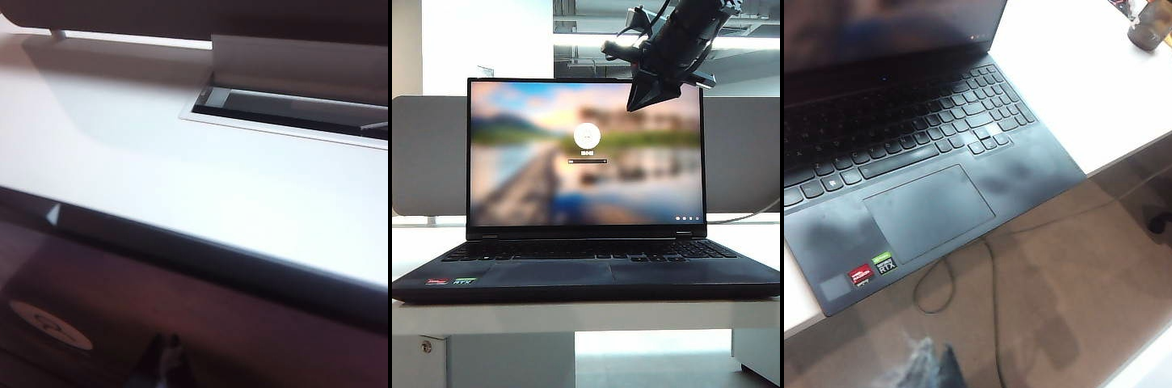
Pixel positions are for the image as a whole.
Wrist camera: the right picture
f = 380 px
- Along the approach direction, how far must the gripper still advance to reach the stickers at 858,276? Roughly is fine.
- 0.20 m
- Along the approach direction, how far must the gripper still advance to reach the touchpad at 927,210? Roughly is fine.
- 0.27 m
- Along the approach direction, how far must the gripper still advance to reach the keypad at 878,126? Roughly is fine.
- 0.35 m
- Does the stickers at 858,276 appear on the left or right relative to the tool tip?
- Left
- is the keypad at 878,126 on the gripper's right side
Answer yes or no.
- No
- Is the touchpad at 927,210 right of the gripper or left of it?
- Left
